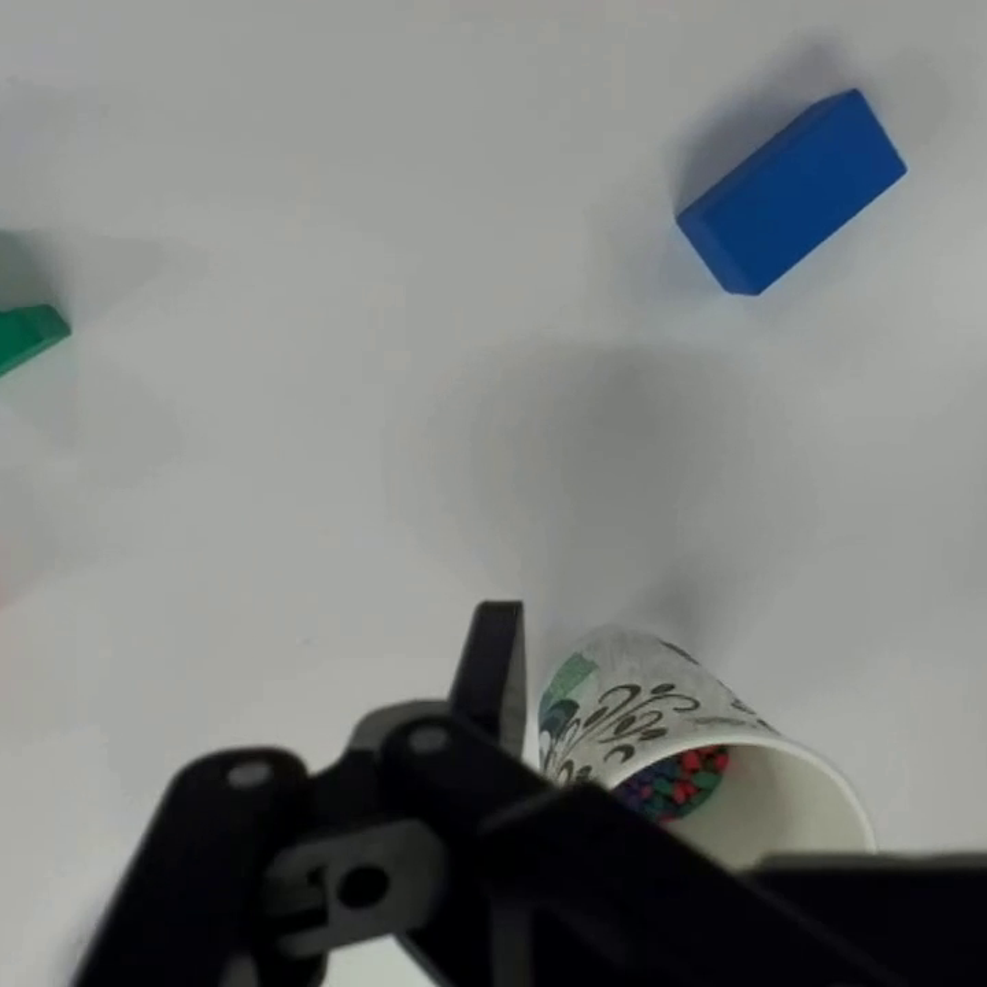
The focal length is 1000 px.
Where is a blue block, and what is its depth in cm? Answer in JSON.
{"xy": [813, 176], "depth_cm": 29.1}
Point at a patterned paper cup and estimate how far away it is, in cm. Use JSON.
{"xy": [746, 793], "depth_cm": 31.5}
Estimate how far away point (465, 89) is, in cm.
30.3
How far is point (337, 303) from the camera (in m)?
0.312
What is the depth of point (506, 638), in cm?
14.2
